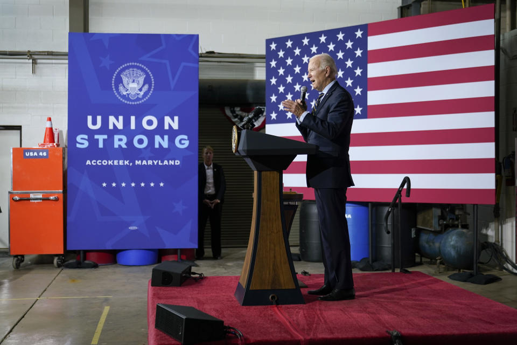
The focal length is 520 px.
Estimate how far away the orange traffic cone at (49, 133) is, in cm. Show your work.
Edges: (47, 117), (48, 147)
Real size ≈ 39.6 cm
Size in the image = √((48 - 47)² + (147 - 117)²) = 30 px
Distance from the camera = focal length · real size / size in the image = 520 · 39.6 / 30 = 686.4 cm
